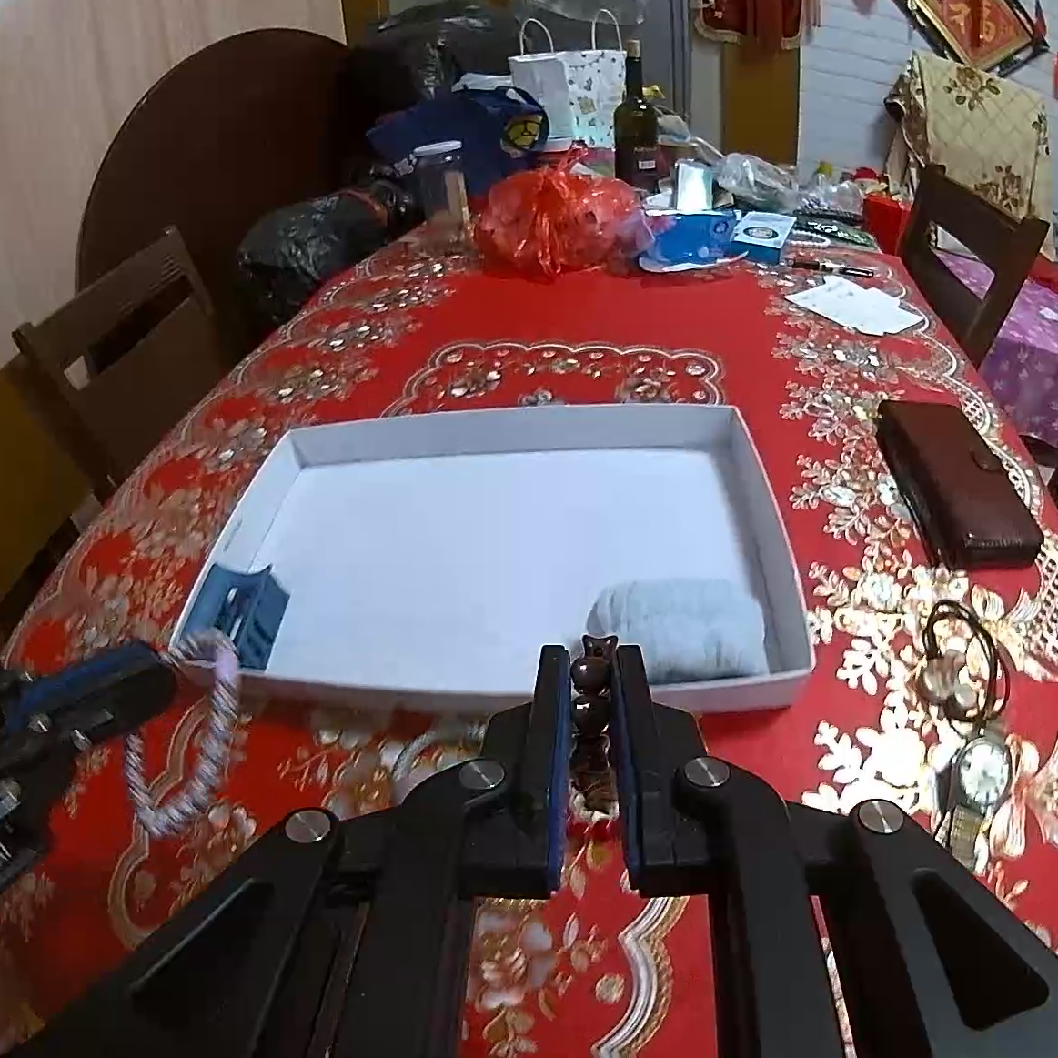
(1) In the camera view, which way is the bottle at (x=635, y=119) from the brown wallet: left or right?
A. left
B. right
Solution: A.
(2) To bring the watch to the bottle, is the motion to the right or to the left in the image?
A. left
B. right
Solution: A.
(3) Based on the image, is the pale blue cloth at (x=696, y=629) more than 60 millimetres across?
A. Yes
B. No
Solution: B.
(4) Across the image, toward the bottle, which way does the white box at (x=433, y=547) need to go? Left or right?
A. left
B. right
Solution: B.
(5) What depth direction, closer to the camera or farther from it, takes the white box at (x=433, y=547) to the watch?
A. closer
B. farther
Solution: A.
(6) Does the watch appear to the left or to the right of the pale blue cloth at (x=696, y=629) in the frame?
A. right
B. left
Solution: A.
